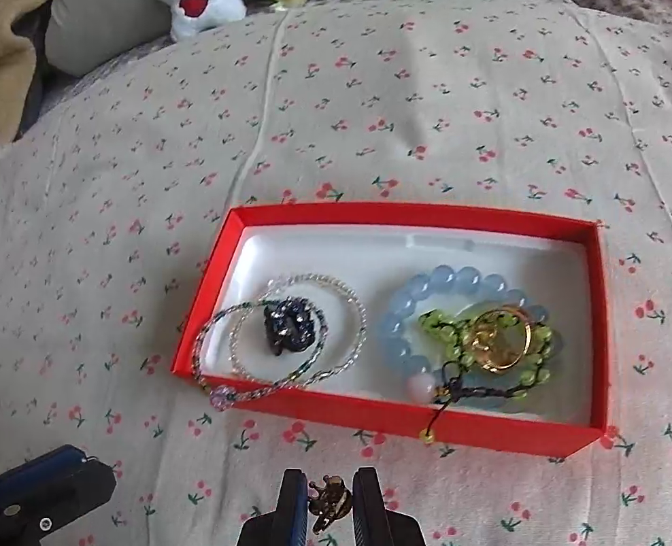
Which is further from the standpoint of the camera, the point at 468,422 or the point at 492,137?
the point at 492,137

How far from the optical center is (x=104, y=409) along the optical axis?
0.736ft

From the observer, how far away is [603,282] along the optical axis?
0.468 ft

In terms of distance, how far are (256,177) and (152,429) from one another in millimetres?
185

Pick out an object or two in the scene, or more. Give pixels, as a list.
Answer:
- small gold crown ring (327, 501)
- red box (390, 420)

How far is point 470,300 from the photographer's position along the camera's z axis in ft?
0.560

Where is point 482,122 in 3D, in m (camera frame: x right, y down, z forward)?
(0.103, -0.114, 0.279)

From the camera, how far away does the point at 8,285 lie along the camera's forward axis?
353mm

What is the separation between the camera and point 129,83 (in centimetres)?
40.7

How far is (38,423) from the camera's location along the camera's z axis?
0.763 feet

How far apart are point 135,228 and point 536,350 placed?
29.4 centimetres

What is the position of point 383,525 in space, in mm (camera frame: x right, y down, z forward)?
(11, 57, 82)

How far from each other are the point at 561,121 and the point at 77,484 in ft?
1.185

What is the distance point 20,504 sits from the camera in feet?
0.316

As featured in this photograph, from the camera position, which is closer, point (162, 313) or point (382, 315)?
point (382, 315)

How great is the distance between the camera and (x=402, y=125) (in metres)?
0.291

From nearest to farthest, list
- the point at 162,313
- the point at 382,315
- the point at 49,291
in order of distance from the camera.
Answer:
the point at 382,315 → the point at 162,313 → the point at 49,291

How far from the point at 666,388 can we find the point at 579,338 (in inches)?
2.92
